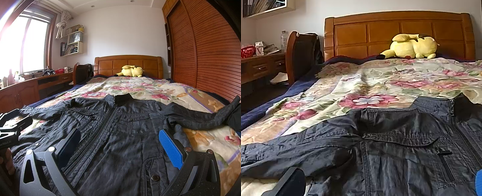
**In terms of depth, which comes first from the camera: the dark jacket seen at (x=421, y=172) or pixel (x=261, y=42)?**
dark jacket seen at (x=421, y=172)

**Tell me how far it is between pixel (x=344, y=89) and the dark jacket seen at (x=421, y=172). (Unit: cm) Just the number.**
72.7

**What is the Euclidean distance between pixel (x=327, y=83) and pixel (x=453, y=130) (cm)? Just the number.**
87.7

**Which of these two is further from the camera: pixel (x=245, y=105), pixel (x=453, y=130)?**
pixel (x=245, y=105)

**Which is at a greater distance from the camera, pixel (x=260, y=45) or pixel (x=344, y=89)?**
pixel (x=260, y=45)

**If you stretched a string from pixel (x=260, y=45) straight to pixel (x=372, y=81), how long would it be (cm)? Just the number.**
120.3

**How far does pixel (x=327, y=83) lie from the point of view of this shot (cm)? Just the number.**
118.4

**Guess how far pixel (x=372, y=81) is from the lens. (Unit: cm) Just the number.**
111.4

